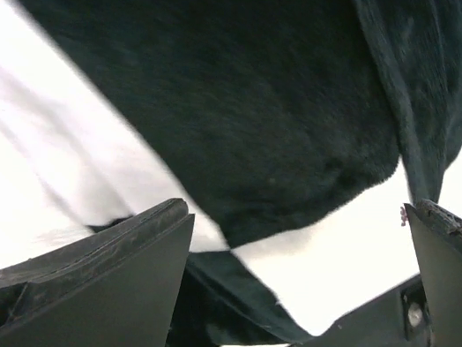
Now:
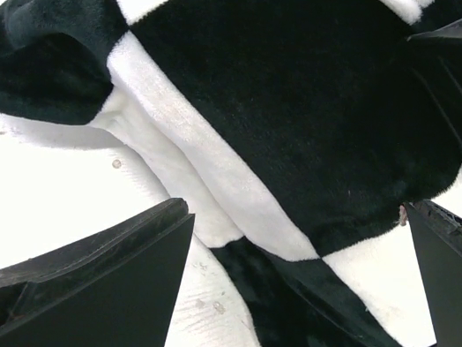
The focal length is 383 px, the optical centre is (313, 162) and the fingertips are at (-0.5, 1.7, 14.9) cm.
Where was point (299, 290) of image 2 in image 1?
[202, 278]
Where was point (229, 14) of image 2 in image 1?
out of view
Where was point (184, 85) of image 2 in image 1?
[45, 13]
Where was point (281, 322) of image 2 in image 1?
[177, 311]
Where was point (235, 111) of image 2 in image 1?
[125, 64]
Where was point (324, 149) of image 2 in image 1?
[245, 128]
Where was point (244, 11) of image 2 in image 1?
out of view
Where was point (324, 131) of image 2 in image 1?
[246, 105]
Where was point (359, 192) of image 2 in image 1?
[284, 178]
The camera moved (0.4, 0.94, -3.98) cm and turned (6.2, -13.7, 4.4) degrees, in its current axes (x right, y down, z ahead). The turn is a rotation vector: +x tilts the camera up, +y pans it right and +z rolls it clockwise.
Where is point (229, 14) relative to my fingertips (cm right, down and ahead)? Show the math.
In image 1: out of view, so can't triangulate
Depth ≈ 17.5 cm
Right of the camera = (x − centre x) × depth ÷ focal length = (229 − 313) × 17.5 ÷ 383 = -3.8 cm
Down from the camera = (y − centre y) × depth ÷ focal length = (14 − 162) × 17.5 ÷ 383 = -6.8 cm
From the fingertips = (right, down, depth) − fingertips = (-3.8, -6.8, 17.5) − (-0.5, 1.7, 14.9) = (-3.3, -8.5, 2.6) cm
Between the fingers? no
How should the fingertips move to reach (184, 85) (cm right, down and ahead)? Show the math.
In image 1: (45, 13)
Lens distortion: too large to triangulate
Depth ≈ 18.0 cm
Right of the camera = (x − centre x) × depth ÷ focal length = (184 − 313) × 18.0 ÷ 383 = -6.1 cm
Down from the camera = (y − centre y) × depth ÷ focal length = (85 − 162) × 18.0 ÷ 383 = -3.6 cm
From the fingertips = (right, down, depth) − fingertips = (-6.1, -3.6, 18.0) − (-0.5, 1.7, 14.9) = (-5.6, -5.3, 3.1) cm
Between the fingers? no
